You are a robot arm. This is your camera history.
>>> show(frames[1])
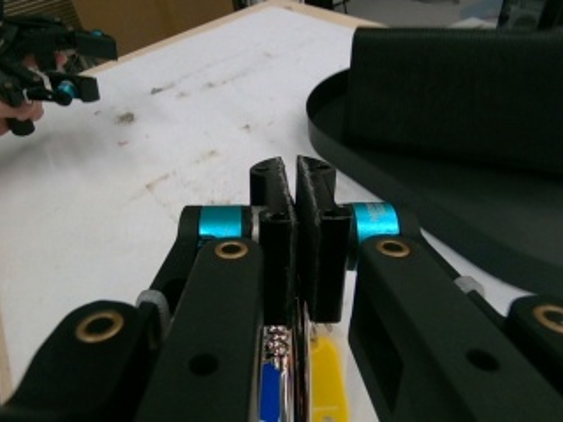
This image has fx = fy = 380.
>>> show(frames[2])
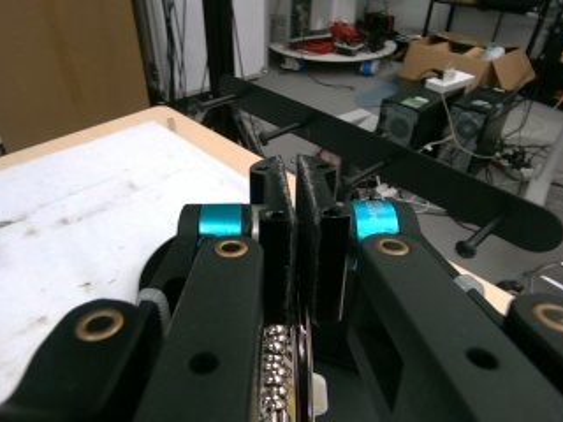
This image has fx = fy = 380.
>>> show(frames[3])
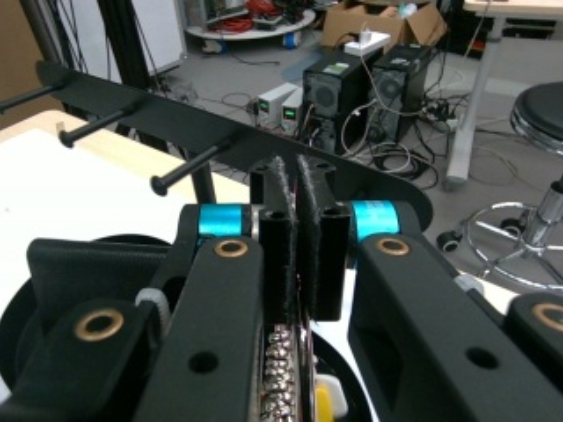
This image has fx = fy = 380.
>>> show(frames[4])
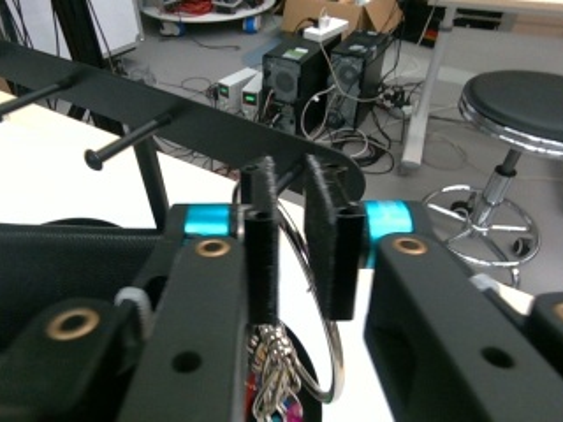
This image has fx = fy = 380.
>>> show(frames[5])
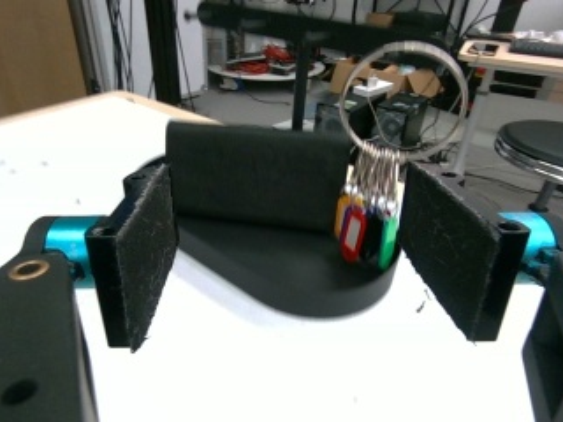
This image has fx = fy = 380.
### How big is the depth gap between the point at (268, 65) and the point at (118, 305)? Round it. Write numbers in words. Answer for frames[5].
Two hundred eighty-seven centimetres.

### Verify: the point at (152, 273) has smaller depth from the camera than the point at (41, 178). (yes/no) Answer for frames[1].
Yes.

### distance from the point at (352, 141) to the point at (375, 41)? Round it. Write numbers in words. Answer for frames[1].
Eight centimetres.

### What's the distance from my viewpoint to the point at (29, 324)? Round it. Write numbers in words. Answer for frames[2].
Thirty-four centimetres.

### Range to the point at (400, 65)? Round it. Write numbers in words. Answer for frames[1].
Thirty-one centimetres.

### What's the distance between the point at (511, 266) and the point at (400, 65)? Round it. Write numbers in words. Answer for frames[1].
Seventeen centimetres.

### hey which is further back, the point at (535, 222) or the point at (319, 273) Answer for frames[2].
The point at (535, 222).

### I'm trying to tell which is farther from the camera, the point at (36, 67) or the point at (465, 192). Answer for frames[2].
The point at (36, 67).

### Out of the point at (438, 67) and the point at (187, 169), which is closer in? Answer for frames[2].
The point at (187, 169).

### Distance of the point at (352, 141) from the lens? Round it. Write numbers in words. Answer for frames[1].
Thirty-five centimetres.

